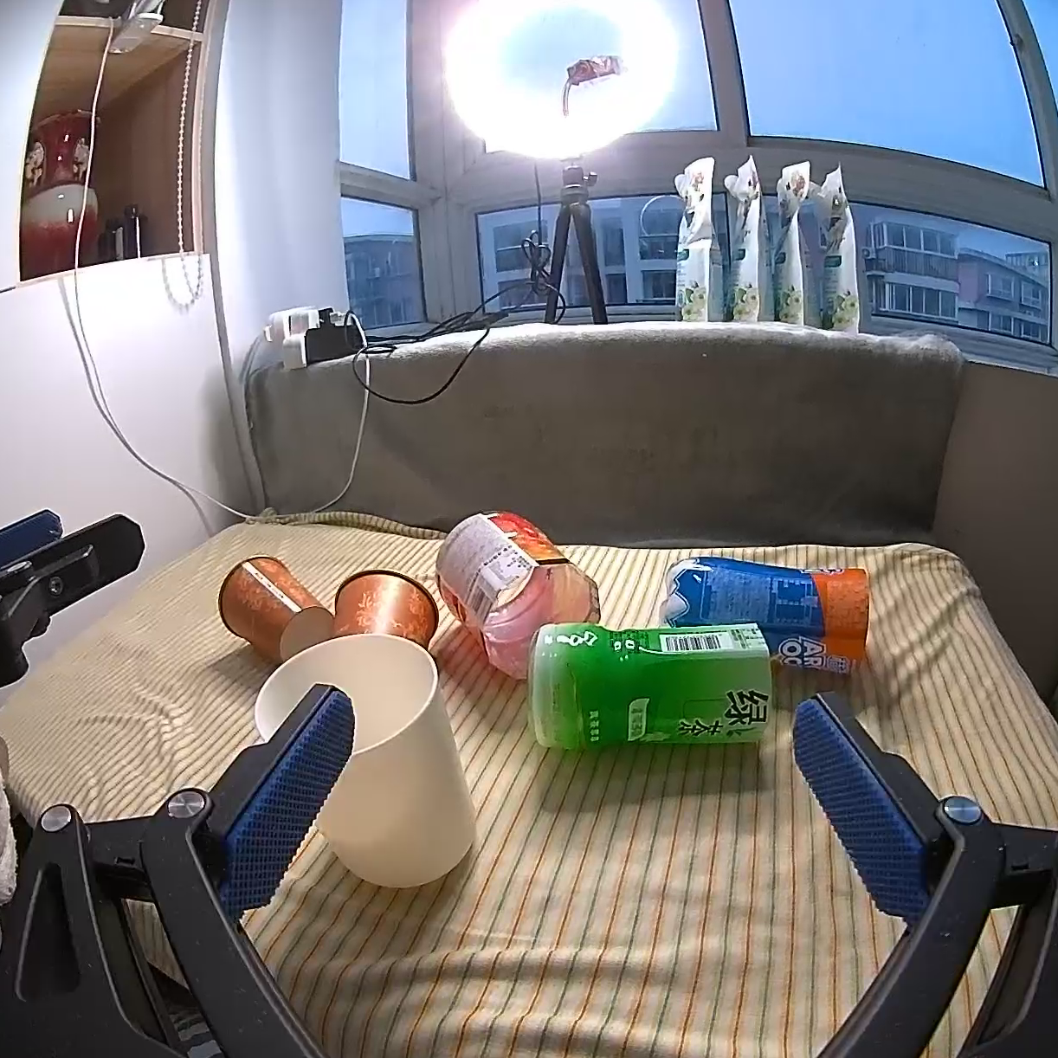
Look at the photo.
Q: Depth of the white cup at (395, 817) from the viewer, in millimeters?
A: 169 millimeters
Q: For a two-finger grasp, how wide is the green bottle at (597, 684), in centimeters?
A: 5.7 centimeters
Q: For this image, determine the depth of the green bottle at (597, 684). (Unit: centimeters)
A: 24.1 centimeters
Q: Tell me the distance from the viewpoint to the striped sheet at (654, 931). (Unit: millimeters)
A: 168 millimeters
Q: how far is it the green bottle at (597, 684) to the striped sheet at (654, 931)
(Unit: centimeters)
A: 11.6 centimeters
